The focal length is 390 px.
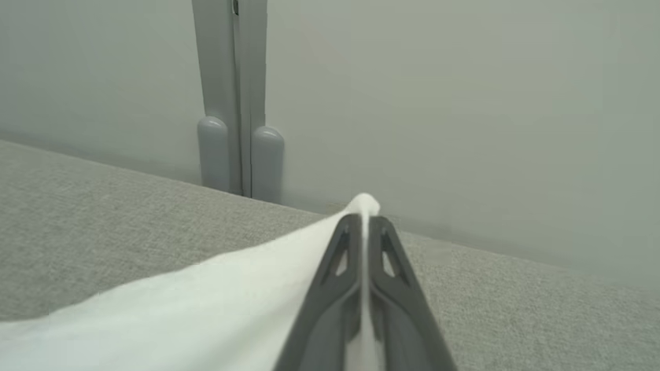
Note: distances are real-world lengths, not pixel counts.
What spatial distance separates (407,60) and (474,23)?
7.2 cm

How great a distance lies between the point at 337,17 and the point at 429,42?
9.5 centimetres

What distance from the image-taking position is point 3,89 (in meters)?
0.502

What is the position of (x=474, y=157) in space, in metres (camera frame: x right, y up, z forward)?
(0.174, 0.033, 0.458)

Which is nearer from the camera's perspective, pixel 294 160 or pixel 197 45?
pixel 197 45

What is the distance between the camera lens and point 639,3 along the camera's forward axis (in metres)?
0.336

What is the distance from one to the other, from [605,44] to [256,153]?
1.306 ft

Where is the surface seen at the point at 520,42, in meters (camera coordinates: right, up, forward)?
(0.187, 0.140, 0.374)

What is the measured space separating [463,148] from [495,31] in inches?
5.33

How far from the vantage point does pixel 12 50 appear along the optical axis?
0.466 m

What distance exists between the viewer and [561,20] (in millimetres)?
356

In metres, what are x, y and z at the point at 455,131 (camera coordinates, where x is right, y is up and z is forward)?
(0.145, 0.062, 0.443)

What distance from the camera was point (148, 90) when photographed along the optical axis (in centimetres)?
47.3

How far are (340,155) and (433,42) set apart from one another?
170mm

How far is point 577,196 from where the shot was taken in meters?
0.463

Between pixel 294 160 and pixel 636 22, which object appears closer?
pixel 636 22

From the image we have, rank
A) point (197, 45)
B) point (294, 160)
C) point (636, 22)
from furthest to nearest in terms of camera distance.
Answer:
point (294, 160) → point (197, 45) → point (636, 22)

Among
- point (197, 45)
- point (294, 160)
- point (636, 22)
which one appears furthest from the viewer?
point (294, 160)

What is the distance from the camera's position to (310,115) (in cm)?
46.0

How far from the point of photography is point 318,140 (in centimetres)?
47.8

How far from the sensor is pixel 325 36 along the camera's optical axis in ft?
1.318

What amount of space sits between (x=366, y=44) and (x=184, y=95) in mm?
224
